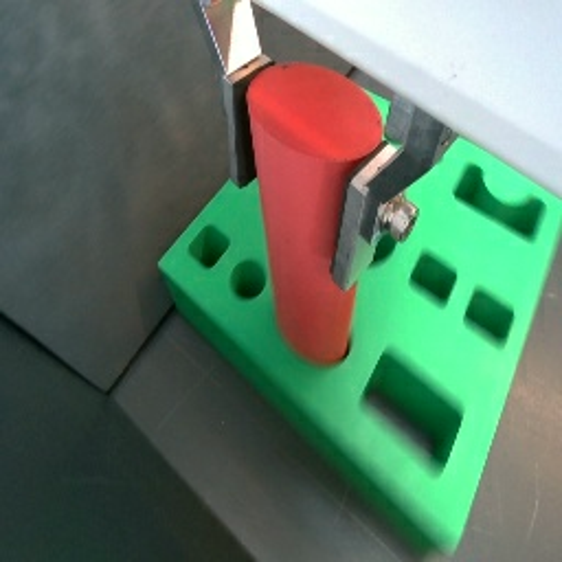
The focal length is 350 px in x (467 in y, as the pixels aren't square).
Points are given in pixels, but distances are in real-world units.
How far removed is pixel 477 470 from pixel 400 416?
2.56 inches

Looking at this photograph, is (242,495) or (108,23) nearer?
(242,495)

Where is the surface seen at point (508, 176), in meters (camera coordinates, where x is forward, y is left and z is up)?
(0.267, -0.183, 0.063)

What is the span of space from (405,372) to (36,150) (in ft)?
0.903

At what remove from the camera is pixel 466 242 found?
0.808 feet

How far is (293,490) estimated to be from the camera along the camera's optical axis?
0.760 ft

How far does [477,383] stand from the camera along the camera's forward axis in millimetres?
205

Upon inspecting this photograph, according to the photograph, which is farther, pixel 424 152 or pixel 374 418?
pixel 374 418

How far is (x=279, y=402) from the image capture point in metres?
0.235

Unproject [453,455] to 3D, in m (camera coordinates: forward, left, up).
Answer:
(0.187, -0.098, -0.071)

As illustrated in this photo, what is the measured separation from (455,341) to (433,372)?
0.075 feet

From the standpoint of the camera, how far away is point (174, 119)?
0.297 m

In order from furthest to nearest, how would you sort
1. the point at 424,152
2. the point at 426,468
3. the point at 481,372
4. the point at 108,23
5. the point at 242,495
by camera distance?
the point at 108,23 → the point at 242,495 → the point at 481,372 → the point at 426,468 → the point at 424,152

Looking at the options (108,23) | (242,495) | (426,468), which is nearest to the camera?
(426,468)

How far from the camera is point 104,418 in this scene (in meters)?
0.232

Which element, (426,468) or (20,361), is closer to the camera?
(426,468)

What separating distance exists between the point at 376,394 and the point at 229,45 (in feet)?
0.658

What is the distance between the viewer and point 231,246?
0.847ft

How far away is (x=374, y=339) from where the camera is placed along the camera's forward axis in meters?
0.219

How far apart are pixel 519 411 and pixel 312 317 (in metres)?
0.176

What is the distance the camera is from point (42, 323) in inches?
9.48

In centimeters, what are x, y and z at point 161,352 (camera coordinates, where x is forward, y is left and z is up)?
(28.2, 9.3, -4.3)

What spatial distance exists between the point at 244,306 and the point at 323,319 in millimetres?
69
